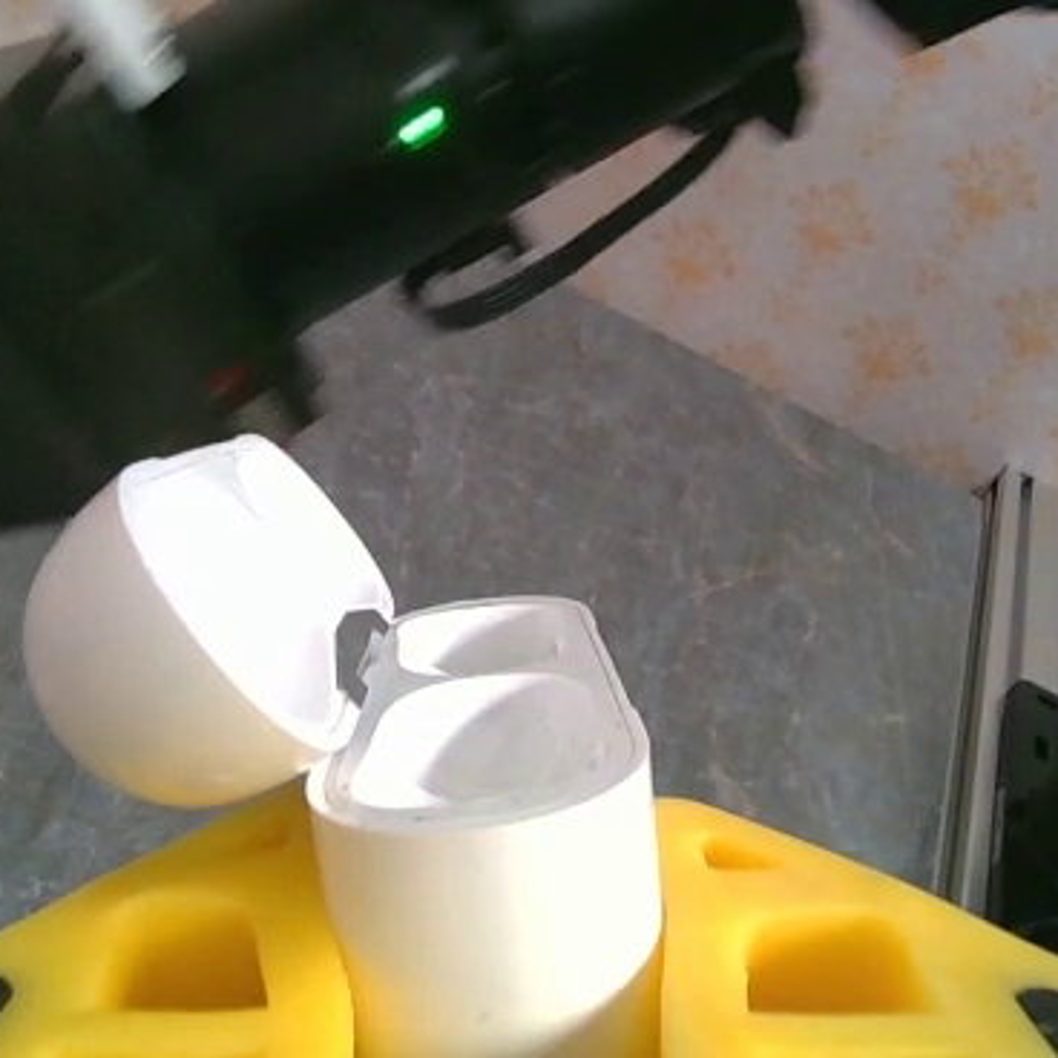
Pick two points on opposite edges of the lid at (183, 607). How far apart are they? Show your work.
Physical span: about 2.0 cm
Edges: (89, 500), (317, 760)
Span in the image = sqrt((317 - 89)^2 + (760 - 500)^2) = 346 px
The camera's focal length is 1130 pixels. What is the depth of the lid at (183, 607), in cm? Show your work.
Depth = focal length * physical span / span in the image = 1130 * 2.0 / 346 = 6.5 cm
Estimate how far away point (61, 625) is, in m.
0.064
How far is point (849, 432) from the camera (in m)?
0.709
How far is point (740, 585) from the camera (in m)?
0.560
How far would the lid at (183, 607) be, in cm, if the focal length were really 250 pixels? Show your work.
Depth = focal length * physical span / span in the image = 250 * 2.0 / 346 = 1.4 cm
